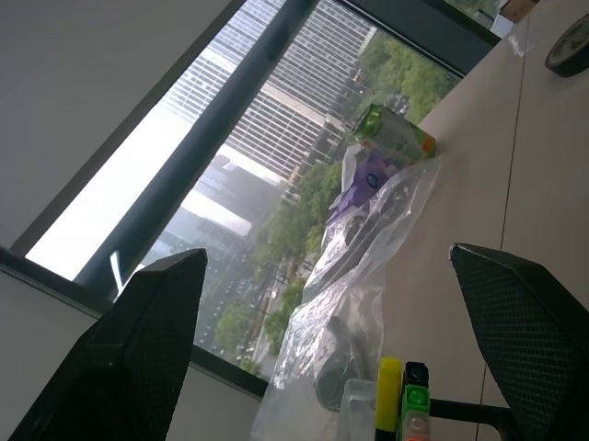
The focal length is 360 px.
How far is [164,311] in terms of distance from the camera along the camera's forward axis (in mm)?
72

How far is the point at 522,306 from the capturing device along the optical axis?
70 millimetres

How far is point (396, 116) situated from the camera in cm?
48.0

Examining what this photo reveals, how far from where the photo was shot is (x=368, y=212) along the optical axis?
1.429 feet

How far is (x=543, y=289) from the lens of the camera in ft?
0.223

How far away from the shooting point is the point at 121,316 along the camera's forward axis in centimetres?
6.4

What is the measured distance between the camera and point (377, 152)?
50.9 cm

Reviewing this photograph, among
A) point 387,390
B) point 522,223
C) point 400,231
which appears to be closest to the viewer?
point 387,390

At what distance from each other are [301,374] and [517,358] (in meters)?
0.294

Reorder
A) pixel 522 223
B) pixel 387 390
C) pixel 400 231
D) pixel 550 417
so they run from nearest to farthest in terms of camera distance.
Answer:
1. pixel 550 417
2. pixel 387 390
3. pixel 522 223
4. pixel 400 231

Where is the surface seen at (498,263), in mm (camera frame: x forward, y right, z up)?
(79, 44, -9)

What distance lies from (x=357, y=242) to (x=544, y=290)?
35.6cm

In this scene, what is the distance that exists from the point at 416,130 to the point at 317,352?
318 millimetres

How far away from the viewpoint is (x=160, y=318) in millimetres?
69

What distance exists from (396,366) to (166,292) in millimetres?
108

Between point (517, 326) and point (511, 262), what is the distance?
0.044ft

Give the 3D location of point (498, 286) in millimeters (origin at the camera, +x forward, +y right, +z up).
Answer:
(79, 44, -14)

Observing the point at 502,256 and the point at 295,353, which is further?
the point at 295,353

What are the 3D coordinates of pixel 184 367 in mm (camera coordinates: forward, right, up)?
(82, -25, -33)

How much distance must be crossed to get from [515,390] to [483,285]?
0.023 metres

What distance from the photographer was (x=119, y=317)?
6.3 cm

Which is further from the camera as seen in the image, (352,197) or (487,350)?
(352,197)

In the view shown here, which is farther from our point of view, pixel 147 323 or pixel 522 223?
pixel 522 223
